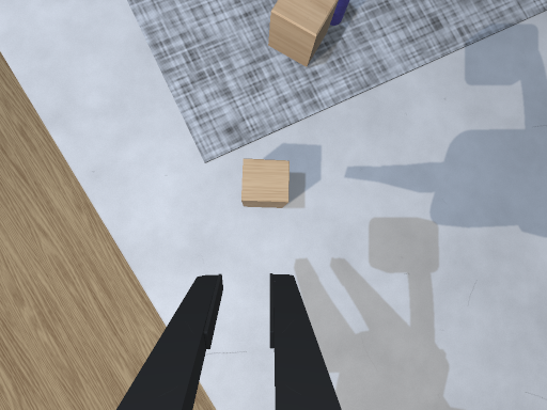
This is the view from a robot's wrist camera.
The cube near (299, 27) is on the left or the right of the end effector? I'd say right.
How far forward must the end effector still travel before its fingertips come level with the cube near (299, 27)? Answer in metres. It's 0.169 metres.
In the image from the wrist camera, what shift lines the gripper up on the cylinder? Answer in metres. Shift 0.072 metres right and 0.124 metres up.
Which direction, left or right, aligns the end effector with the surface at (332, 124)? Right for the surface at (332, 124).
